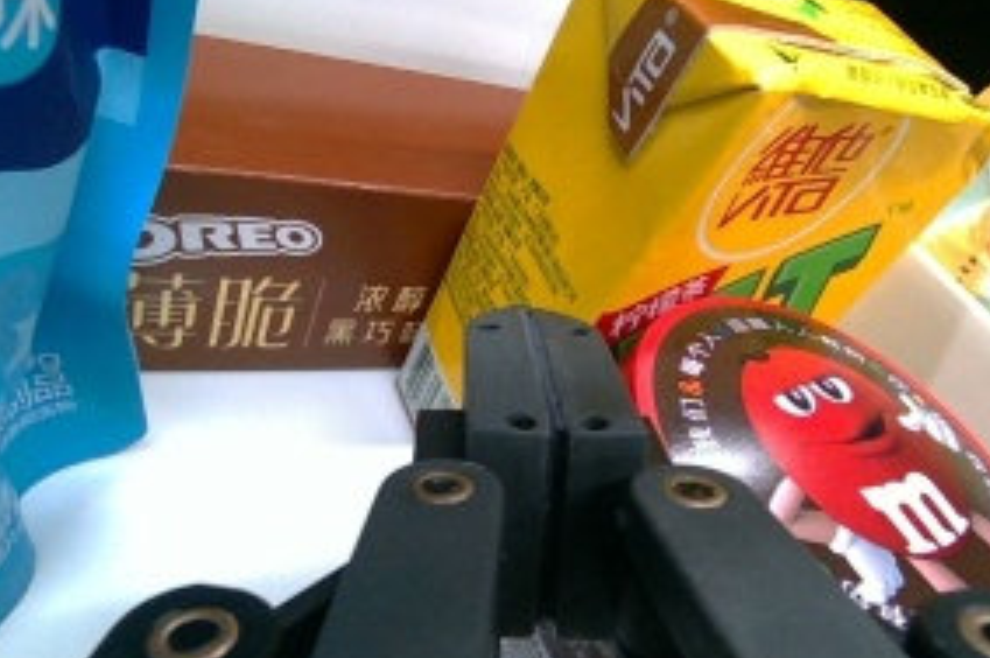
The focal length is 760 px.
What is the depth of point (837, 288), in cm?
14.2
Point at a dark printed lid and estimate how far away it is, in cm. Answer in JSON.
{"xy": [771, 400], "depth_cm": 9.4}
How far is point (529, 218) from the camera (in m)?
0.13
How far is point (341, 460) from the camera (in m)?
0.17
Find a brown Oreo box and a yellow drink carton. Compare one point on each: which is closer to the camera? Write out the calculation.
Brown Oreo box: at (334, 152), depth ~ 14.6 cm
Yellow drink carton: at (746, 141), depth ~ 10.0 cm
Depths: 10.0 < 14.6
Closer: yellow drink carton
